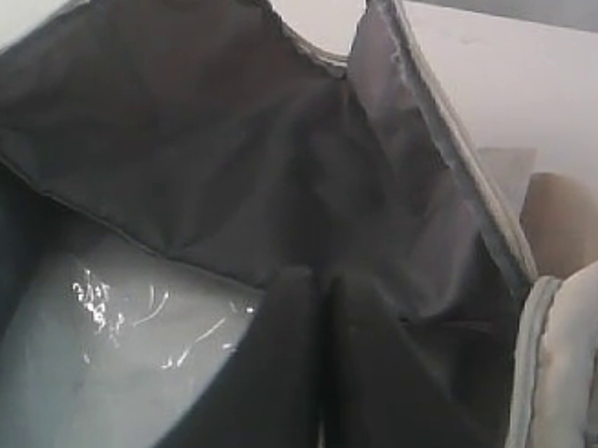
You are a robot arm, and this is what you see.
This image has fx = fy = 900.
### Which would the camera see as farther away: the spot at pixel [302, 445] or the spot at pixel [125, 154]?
The spot at pixel [125, 154].

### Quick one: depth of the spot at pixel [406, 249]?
0.437 m.

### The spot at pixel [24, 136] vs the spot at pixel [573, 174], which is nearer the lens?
The spot at pixel [24, 136].

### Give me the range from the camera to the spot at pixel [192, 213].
0.472 m.

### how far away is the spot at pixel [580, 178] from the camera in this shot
0.588 m.

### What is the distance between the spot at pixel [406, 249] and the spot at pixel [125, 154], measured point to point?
0.168 m.

